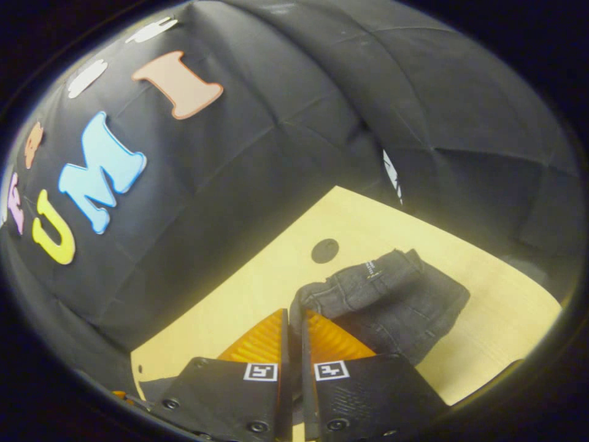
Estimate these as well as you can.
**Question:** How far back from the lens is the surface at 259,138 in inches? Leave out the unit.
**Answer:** 20

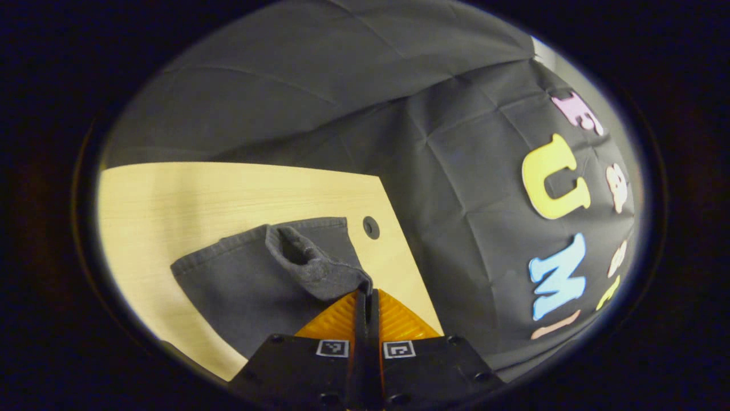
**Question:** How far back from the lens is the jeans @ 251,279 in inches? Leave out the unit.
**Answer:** 7

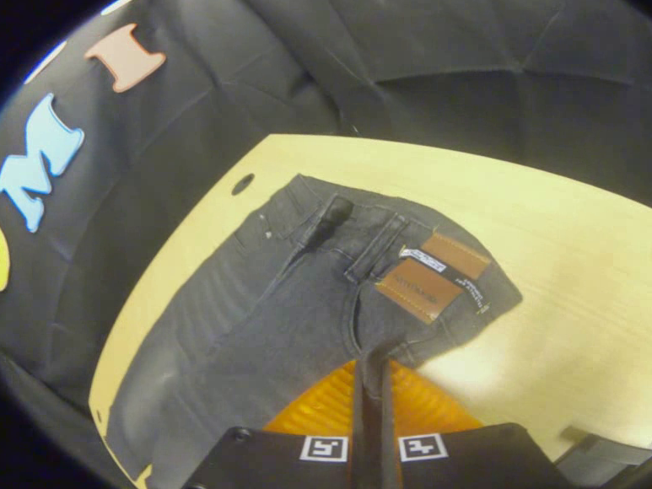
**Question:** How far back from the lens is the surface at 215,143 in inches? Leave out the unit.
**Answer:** 27

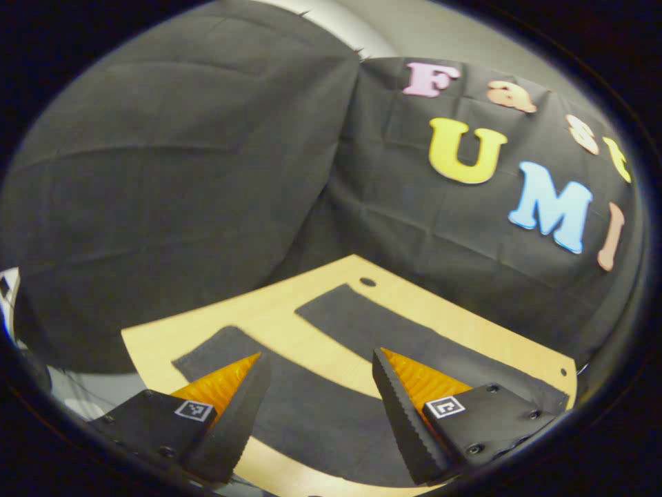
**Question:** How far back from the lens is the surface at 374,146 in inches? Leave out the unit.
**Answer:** 46

